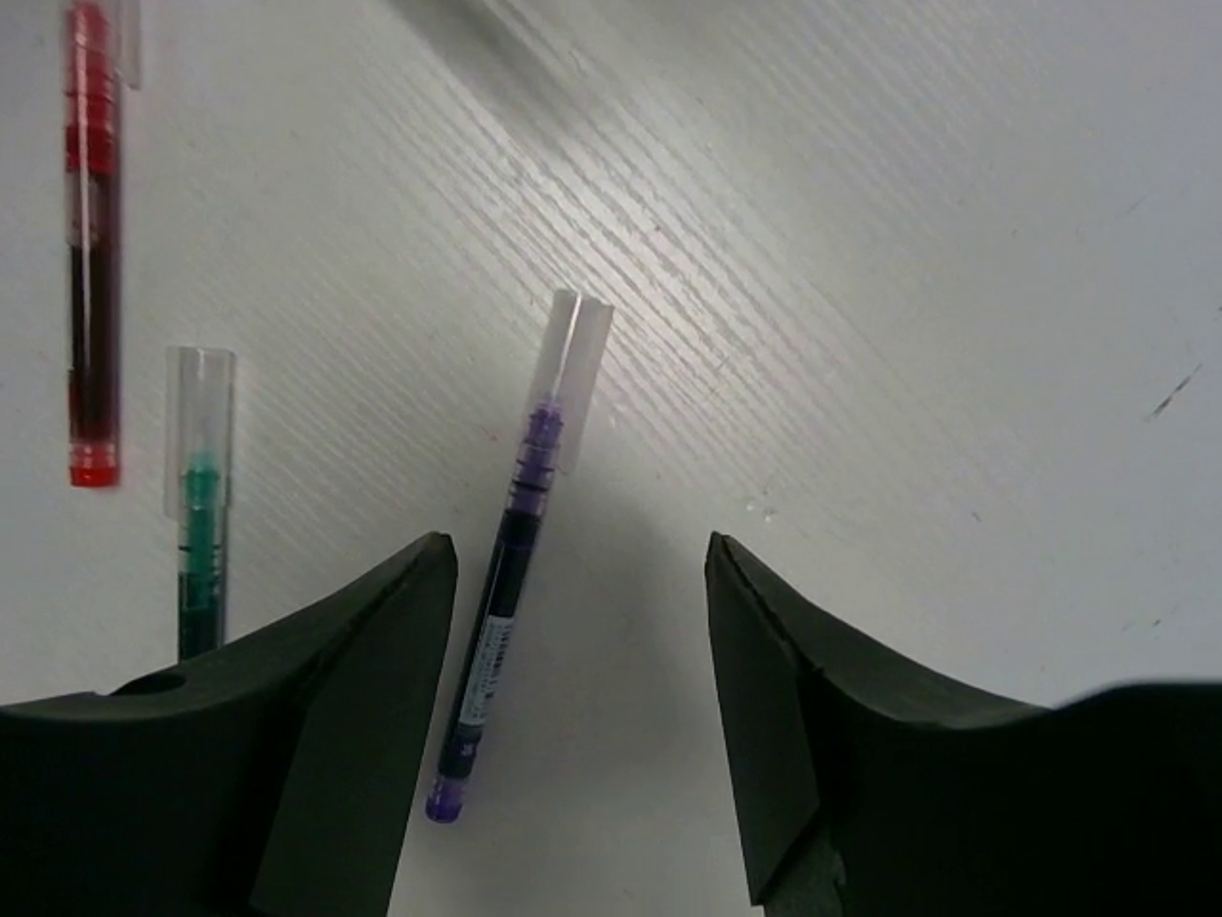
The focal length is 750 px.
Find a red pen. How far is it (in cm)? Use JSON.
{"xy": [86, 86], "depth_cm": 17.5}
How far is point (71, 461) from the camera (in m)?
0.18
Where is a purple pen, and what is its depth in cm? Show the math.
Position in the image: (579, 325)
Edges: (451, 821), (586, 297)
Span in pixels = sqrt((586 - 451)^2 + (821 - 297)^2) = 541 px
Actual span ≈ 14.1 cm
Distance from the camera = focal length * actual span / span in pixels = 750 * 14.1 / 541 = 19.5 cm
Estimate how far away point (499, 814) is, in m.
0.20
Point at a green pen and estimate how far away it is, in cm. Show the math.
Position in the image: (201, 373)
Edges: (164, 503), (225, 505)
Span in pixels = sqrt((225 - 164)^2 + (505 - 503)^2) = 61 px
Actual span ≈ 1.5 cm
Distance from the camera = focal length * actual span / span in pixels = 750 * 1.5 / 61 = 18.4 cm
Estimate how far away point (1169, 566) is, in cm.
20.5
